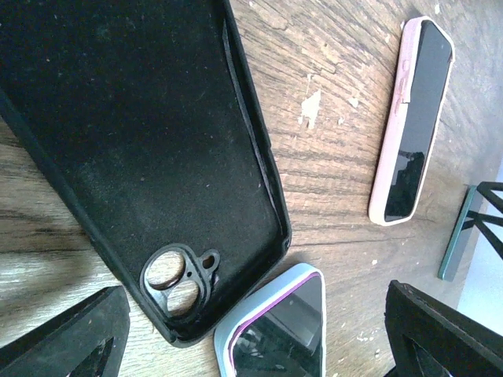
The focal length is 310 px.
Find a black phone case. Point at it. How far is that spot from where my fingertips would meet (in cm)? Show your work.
Where the fingertips would meet: at (256, 303), depth ≈ 9.5 cm
Black phone case: at (130, 102), depth ≈ 9.8 cm
Ahead = object depth − fingertip depth = 9.8 − 9.5 = 0.3 cm
Right of the fingertips ≈ -4.0 cm
Down from the fingertips ≈ -6.3 cm
Straight-line distance = √(ahead² + right² + down²) = √(0.3² + (-4.0)² + (-6.3)²) = 7.5 cm
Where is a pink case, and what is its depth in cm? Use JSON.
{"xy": [409, 46], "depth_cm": 20.9}
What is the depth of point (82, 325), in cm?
7.1
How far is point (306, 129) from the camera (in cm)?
16.5
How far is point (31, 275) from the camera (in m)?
0.091
